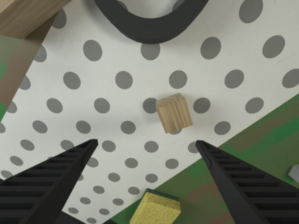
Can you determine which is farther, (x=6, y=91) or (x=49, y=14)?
(x=6, y=91)

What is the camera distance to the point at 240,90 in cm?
14.1

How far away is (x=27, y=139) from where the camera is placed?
18.0 centimetres

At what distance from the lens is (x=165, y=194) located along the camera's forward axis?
208 millimetres

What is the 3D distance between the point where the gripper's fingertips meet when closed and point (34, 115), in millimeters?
180

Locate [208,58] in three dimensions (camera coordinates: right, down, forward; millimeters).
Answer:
(66, -59, 130)

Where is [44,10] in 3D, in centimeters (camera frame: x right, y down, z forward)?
(-9.9, -9.7, 11.0)

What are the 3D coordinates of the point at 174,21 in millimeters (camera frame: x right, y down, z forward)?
(21, -77, 99)

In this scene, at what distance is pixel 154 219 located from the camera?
0.658 ft

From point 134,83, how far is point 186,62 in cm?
6.5

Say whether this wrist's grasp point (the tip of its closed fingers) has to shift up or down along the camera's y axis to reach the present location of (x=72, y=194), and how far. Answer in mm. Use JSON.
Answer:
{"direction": "down", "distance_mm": 137}

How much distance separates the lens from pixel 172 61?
13.2 centimetres

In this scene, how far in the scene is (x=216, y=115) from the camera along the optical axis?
0.153 metres

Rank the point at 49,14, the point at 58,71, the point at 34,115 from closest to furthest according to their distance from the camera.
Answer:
the point at 49,14, the point at 58,71, the point at 34,115

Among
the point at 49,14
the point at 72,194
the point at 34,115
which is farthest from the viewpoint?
the point at 72,194

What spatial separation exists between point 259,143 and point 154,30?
0.203 meters

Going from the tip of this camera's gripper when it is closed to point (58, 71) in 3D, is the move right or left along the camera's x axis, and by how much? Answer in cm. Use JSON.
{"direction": "left", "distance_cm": 10.9}

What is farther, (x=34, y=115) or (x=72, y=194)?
(x=72, y=194)

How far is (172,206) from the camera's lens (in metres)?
0.194

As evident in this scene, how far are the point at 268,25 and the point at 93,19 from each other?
178 millimetres

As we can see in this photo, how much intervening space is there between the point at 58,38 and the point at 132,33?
8.9 centimetres

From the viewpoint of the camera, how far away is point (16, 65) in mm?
141

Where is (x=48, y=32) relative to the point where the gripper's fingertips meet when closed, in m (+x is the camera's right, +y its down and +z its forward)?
(-0.108, -0.110, 0.039)

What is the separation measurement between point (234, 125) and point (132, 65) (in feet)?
0.509

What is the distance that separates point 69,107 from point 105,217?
24.5 cm

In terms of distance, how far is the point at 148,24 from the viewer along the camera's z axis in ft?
0.330
